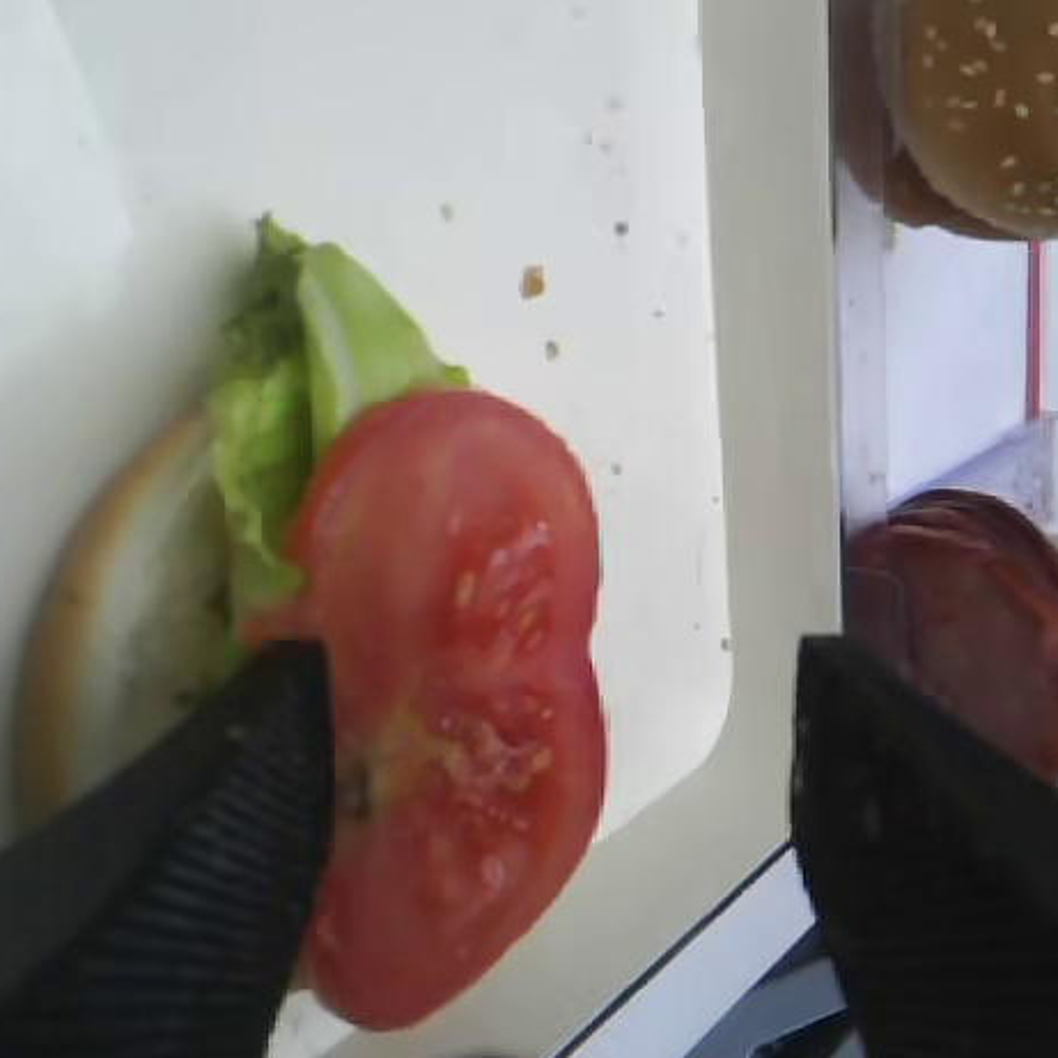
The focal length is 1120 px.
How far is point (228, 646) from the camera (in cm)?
13.6
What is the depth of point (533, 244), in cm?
19.8
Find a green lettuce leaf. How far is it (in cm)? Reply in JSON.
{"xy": [322, 345], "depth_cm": 13.9}
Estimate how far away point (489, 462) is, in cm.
15.2
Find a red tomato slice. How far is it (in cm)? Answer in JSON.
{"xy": [446, 547], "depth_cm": 14.8}
